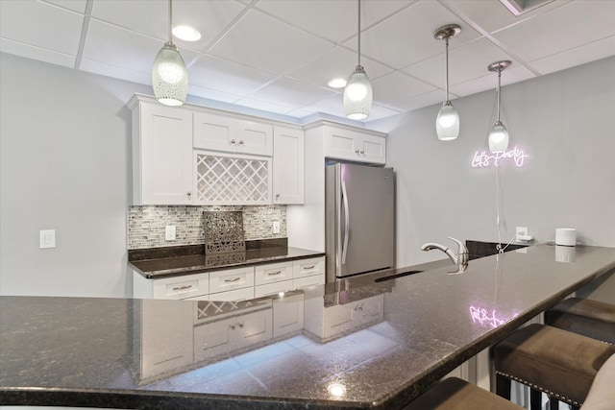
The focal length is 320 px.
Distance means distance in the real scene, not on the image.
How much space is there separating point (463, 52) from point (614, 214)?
1.56 meters

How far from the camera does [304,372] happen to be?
2.08 ft

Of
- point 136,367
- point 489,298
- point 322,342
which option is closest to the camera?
point 136,367

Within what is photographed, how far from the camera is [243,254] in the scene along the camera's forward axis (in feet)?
9.99

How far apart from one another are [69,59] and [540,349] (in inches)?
125

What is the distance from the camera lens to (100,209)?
8.41ft

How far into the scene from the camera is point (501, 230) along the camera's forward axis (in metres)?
2.83

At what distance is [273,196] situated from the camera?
3.21 metres

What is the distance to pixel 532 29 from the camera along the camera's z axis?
1890 mm

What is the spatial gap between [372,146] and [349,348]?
3106 millimetres

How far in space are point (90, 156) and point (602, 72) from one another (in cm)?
385

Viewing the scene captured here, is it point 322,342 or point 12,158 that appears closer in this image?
point 322,342

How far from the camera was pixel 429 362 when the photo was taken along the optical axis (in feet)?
2.22

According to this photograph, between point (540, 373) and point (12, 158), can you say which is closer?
point (540, 373)

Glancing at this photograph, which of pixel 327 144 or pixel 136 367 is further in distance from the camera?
pixel 327 144

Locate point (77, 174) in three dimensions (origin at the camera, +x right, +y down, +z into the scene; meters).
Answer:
(-1.75, -0.23, 2.46)

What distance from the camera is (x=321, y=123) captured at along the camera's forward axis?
10.5 ft

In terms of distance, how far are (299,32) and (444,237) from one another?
2343 mm

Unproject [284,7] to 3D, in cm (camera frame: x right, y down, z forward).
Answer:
(-12, -103, 168)

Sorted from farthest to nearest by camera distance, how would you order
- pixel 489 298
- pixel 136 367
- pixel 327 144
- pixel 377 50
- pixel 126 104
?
pixel 327 144, pixel 126 104, pixel 377 50, pixel 489 298, pixel 136 367

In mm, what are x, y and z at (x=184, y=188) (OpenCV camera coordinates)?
(-1027, -136, 2689)

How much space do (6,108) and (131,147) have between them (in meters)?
0.78

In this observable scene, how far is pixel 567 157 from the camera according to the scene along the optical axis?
248 cm
